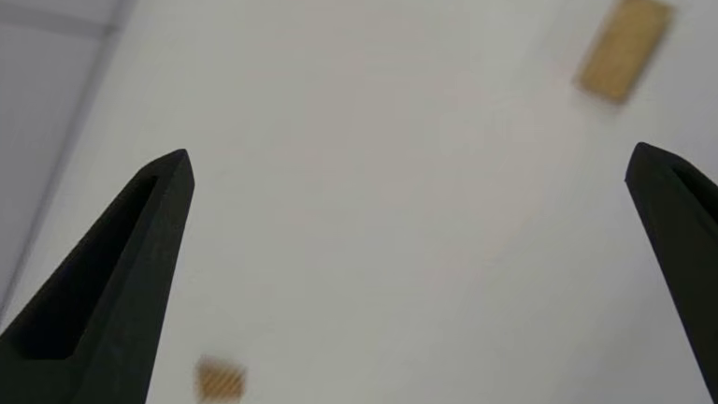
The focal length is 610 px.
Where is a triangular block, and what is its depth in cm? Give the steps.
Pixel: (221, 381)
Endpoints: (194, 380), (246, 380)
Size in pixels = 246 - 194 = 52 px
Physical size: about 4.5 cm
Depth = focal length * physical size / size in pixels = 610 * 4.5 / 52 = 52.8 cm
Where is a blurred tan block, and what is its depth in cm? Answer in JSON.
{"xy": [625, 47], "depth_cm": 34.2}
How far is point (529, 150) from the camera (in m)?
0.399
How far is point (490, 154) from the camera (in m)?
0.409
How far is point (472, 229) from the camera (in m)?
0.418
